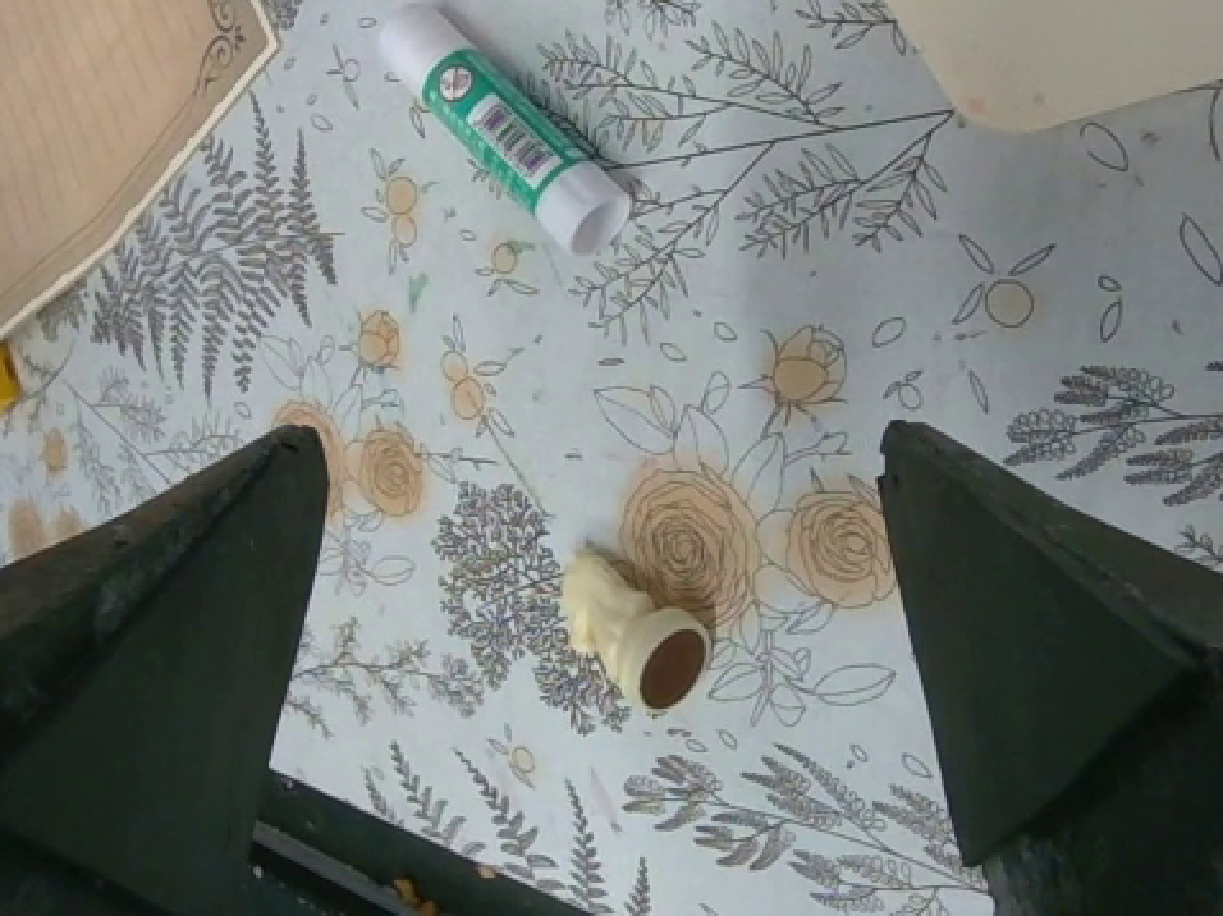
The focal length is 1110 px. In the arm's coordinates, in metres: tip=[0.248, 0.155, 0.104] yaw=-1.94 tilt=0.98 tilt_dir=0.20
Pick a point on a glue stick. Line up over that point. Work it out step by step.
Glue stick: at (525, 149)
Going straight down, the gripper lands at: (910, 363)
Gap right in the image ≈ -0.087 m
Gap up in the image ≈ 0.046 m
Image right, in the arm's axes = (cos(yaw), sin(yaw)) = (cos(-1.94), sin(-1.94)) = (-0.361, -0.933)
Image up, in the arm's axes = (-sin(yaw), cos(yaw)) = (0.933, -0.361)
Move = gap right × image right + gap up × image up = -0.087 × (-0.361, -0.933) + 0.046 × (0.933, -0.361) = (0.074, 0.065) m
Goal = tip + move = (0.248, 0.155) + (0.074, 0.065) = (0.322, 0.220) m
Length of the move = √(0.074² + 0.065²) = 0.098 m
Lined up to begin with (within 0.02 m)? 0.098 ≥ 0.02, so no
